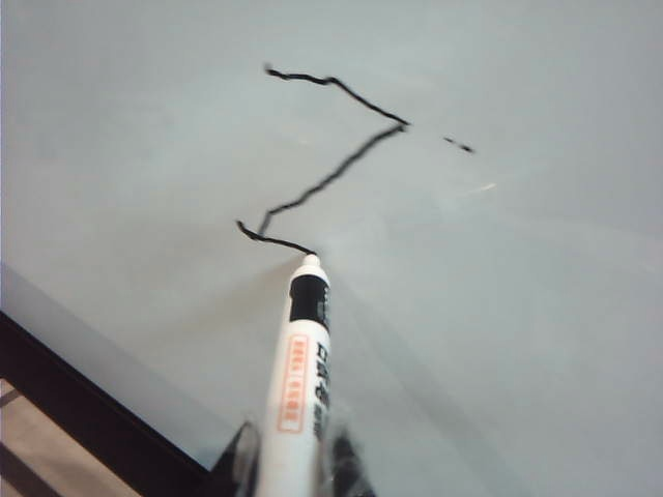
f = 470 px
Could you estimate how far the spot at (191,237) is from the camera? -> About 0.228m.
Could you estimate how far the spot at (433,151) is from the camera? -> About 0.147m.
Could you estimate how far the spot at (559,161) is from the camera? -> About 0.129m.
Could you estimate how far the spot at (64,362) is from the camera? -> About 0.381m.
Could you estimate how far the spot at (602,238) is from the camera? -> About 0.132m.
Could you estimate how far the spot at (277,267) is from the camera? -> About 0.205m.
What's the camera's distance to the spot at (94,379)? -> About 0.364m.
